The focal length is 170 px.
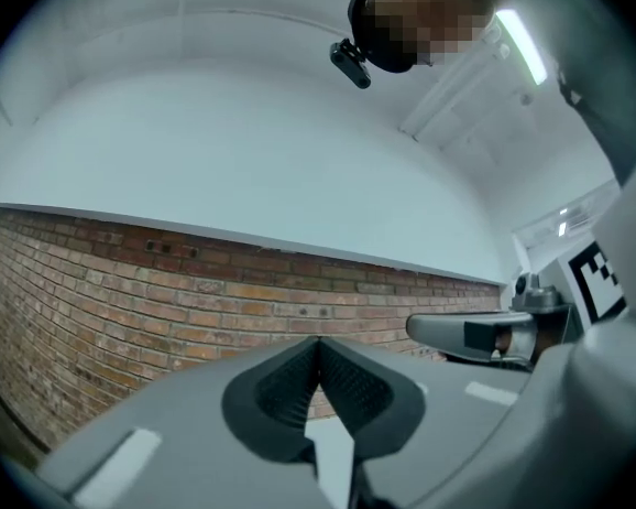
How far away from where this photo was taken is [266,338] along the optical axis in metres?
0.512

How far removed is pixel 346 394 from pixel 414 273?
948 mm

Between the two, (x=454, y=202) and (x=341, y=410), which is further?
(x=454, y=202)

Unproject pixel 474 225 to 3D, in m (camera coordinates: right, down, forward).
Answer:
(1.525, -0.293, 1.242)

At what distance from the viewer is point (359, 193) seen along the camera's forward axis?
2.290 ft

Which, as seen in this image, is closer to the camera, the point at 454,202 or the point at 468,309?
the point at 468,309

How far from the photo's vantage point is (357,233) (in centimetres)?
61.7

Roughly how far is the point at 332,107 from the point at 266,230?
1058 millimetres

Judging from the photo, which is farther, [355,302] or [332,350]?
[355,302]

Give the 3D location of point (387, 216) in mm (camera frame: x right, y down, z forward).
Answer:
(321, -176, 720)

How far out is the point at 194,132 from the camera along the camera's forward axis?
0.498 m

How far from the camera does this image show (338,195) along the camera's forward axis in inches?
25.43

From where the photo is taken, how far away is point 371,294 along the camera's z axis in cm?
71.2

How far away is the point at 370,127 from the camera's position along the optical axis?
3.277 ft

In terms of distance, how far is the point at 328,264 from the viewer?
68.1 cm

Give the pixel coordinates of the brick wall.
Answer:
[135, 298]

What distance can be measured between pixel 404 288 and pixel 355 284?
1.008ft

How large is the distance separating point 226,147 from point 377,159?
793 millimetres
